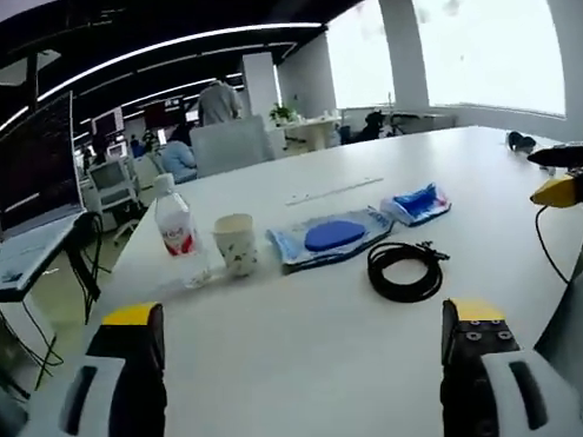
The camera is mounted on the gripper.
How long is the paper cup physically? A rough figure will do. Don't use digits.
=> Ten centimetres
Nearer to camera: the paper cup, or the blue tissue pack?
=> The paper cup
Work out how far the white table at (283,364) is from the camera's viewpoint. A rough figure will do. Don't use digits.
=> Twenty-one centimetres
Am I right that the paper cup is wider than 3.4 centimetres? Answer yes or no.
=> Yes
